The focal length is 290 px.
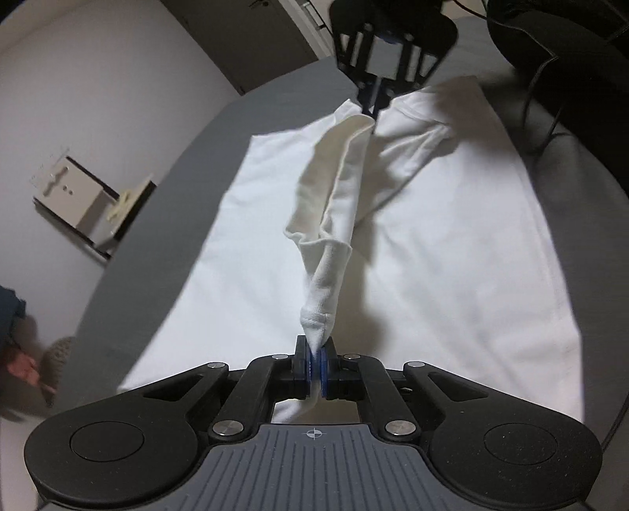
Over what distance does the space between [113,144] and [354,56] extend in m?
1.989

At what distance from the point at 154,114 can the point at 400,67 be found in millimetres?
2220

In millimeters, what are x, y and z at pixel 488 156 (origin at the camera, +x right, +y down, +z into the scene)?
(148, -92, 201)

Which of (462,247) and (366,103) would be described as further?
(366,103)

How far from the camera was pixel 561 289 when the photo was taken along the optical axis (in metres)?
0.123

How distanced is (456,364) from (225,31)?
9.580 ft

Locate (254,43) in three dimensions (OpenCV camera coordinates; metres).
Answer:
(-0.478, -1.967, 2.033)

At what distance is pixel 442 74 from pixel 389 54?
19.6 centimetres

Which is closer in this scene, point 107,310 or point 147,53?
point 107,310

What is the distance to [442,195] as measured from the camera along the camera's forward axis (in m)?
0.206

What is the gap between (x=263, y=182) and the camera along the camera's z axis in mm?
368

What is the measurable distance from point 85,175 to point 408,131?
1.833 metres

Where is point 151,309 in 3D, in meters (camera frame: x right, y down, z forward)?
(-0.207, 0.055, 0.348)

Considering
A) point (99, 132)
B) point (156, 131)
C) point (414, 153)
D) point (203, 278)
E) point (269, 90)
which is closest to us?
point (414, 153)

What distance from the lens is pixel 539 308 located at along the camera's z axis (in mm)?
127

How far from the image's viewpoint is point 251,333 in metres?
0.231

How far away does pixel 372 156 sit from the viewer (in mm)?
257

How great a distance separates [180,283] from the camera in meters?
0.340

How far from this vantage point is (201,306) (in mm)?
285

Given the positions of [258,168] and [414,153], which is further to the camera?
[258,168]

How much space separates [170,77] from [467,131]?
2.536 meters

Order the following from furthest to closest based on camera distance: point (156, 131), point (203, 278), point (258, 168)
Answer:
point (156, 131) → point (258, 168) → point (203, 278)

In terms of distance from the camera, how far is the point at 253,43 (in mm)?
2030
